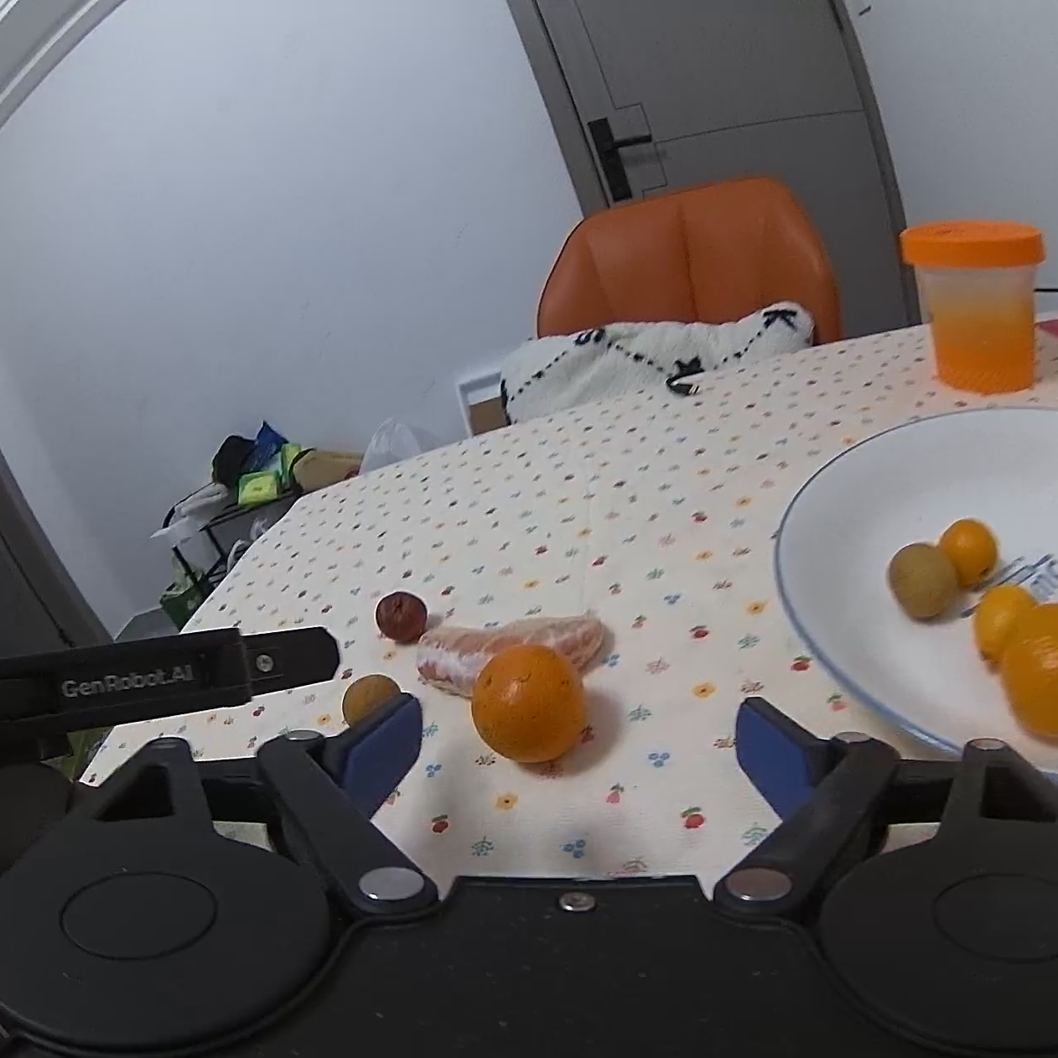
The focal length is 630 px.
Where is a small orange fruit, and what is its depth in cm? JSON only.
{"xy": [528, 709], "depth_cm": 19.4}
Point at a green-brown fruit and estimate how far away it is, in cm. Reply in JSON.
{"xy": [925, 584], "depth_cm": 19.0}
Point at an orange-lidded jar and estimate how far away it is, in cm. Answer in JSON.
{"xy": [976, 270], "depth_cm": 29.3}
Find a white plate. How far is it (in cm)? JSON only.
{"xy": [1041, 474], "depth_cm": 22.1}
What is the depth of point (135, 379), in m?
1.720
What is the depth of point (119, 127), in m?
1.248
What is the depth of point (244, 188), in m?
1.416
